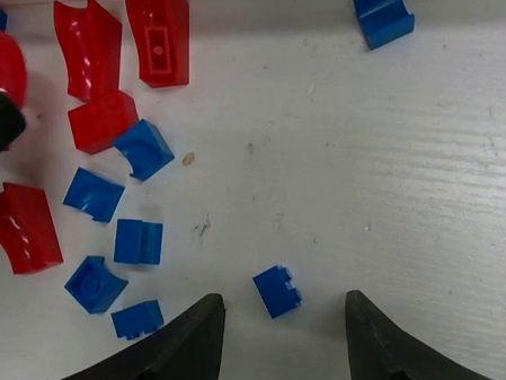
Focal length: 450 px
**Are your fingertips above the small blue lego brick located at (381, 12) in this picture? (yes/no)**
No.

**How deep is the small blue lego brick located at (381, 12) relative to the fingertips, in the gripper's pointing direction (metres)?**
Around 0.073m to go.

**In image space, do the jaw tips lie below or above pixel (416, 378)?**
In the image, the jaw tips are above pixel (416, 378).

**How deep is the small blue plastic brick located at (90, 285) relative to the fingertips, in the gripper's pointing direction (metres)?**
Around 0.014m to go.

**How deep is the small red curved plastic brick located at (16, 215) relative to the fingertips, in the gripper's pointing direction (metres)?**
Around 0.035m to go.

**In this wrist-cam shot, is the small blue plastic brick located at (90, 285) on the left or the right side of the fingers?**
Left, no doubt.

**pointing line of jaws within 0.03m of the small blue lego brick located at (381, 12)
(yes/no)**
No.

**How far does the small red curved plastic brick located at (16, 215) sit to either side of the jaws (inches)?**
Looks like 4.0in left.

